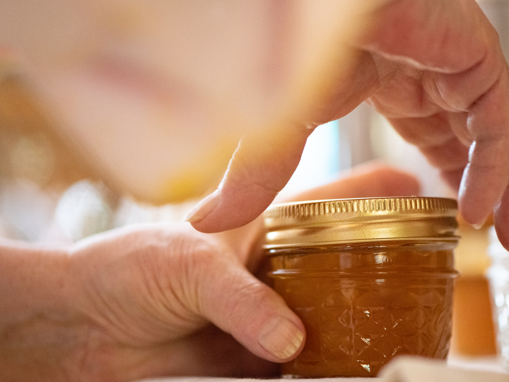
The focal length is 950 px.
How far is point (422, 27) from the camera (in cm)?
32.5
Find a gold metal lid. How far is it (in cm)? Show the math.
Pixel: (360, 220)
Opposite edges: (266, 225), (455, 215)
Apparent size = √((455 - 266)² + (225 - 215)²) = 189 px
True size ≈ 7.1 cm
Depth = focal length · true size / apparent size = 950 · 7.1 / 189 = 35.7 cm
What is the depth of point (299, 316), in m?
0.365
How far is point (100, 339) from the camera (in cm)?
41.3
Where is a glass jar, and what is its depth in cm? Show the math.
Pixel: (364, 279)
Opposite edges: (269, 281), (455, 276)
Apparent size = √((455 - 269)² + (281 - 276)²) = 186 px
True size ≈ 7.0 cm
Depth = focal length · true size / apparent size = 950 · 7.0 / 186 = 35.8 cm
